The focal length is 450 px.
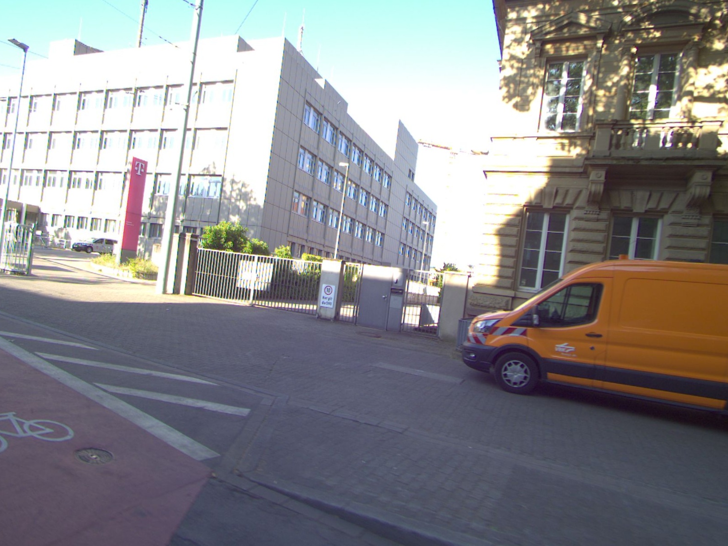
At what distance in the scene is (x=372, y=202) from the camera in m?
69.6

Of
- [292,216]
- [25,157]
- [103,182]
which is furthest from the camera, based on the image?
[25,157]

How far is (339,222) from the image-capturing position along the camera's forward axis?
5908 cm

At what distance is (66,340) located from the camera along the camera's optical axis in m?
7.33

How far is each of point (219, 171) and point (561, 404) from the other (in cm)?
4258

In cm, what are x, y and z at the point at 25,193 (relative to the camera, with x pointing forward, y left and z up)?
(5559, 4357, 992)

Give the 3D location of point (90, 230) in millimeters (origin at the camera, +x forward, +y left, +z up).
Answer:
(50834, 31939, 4717)

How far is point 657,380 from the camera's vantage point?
7024mm

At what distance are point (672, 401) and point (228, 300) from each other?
565 inches

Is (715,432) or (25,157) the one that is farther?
(25,157)

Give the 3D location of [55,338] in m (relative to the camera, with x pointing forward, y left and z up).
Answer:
(7.39, 5.31, -1.08)

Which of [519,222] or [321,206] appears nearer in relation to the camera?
[519,222]

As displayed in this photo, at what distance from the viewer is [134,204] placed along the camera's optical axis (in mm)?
24972

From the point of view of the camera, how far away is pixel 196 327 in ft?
35.1

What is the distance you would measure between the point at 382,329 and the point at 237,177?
33.4m

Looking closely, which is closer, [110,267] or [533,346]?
[533,346]

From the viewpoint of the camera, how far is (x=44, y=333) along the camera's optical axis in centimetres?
760

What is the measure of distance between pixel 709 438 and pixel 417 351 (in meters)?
5.79

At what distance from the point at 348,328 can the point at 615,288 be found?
27.0 ft

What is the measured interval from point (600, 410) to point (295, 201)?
43.2m

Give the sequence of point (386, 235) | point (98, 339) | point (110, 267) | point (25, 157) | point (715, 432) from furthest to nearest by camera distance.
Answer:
1. point (386, 235)
2. point (25, 157)
3. point (110, 267)
4. point (98, 339)
5. point (715, 432)

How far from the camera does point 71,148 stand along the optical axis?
52693 mm

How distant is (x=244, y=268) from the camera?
56.2ft
